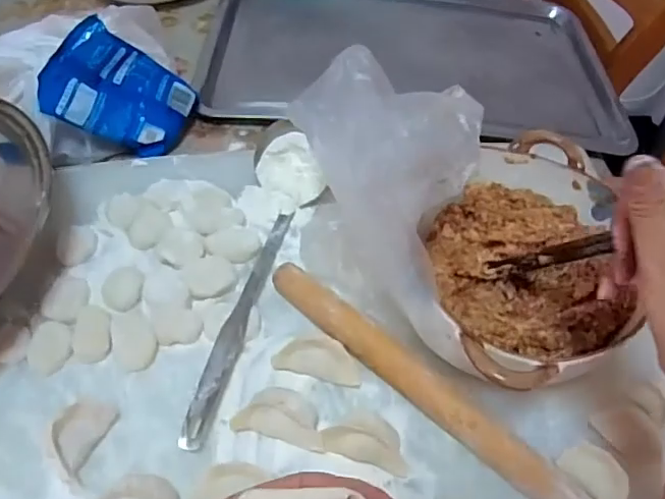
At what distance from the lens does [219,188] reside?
21.00 inches

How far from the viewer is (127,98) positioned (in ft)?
1.835

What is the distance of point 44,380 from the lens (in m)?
0.407

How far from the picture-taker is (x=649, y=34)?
0.740 metres

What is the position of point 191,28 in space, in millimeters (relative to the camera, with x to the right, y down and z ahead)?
(-178, -288, 758)

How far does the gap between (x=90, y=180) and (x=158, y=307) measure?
0.550ft

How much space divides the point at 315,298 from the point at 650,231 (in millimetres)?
243

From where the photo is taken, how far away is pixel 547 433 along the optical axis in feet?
1.363

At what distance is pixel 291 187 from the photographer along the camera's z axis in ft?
1.735

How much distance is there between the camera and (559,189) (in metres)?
0.483

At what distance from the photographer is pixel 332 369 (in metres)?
0.419

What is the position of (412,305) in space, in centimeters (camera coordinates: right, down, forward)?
(4.9, 3.4, 38.1)

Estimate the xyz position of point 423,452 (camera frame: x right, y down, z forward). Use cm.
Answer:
(6.1, 13.2, 39.4)

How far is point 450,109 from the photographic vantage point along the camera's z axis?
40.0 centimetres
